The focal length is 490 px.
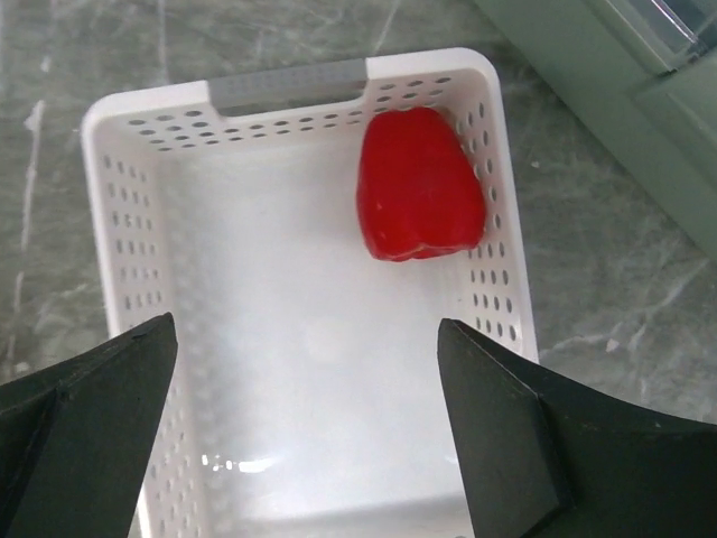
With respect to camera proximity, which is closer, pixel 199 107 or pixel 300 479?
pixel 199 107

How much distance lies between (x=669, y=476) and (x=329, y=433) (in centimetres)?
28.8

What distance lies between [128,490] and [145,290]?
0.18 metres

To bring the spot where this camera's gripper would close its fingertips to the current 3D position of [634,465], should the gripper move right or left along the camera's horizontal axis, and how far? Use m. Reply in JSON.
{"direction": "right", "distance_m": 0.047}

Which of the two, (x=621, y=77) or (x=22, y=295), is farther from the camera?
(x=22, y=295)

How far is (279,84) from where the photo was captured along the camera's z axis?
0.783 ft

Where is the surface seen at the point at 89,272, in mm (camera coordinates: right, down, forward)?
(-179, 3, 310)

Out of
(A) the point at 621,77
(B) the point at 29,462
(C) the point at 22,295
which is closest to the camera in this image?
(B) the point at 29,462

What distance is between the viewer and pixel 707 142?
24.1 cm

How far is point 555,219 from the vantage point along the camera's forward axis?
0.34 metres

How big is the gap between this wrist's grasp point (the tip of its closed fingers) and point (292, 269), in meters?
0.17

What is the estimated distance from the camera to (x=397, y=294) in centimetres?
32.5

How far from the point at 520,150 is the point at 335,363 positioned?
190mm

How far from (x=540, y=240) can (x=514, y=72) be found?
11.6cm

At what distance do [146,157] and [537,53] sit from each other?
0.25 metres

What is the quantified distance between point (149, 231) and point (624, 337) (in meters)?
0.32

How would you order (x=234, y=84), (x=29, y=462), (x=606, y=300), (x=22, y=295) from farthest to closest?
(x=606, y=300) > (x=22, y=295) > (x=234, y=84) > (x=29, y=462)

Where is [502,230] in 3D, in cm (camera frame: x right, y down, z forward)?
(7.4, -2.0, 25.9)

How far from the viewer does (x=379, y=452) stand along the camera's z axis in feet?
1.07

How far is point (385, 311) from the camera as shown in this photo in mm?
325

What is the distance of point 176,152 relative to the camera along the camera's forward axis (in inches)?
11.85

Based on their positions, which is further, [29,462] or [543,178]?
[543,178]

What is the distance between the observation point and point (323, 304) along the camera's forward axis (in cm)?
32.2

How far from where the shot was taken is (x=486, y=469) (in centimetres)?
10.7

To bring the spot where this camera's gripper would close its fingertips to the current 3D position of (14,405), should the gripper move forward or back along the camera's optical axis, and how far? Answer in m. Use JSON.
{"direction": "back", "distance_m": 0.073}

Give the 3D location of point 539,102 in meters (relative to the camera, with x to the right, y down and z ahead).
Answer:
(0.122, -0.113, 0.338)

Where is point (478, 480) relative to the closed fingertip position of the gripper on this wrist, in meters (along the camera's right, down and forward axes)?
(0.043, 0.030, -0.037)
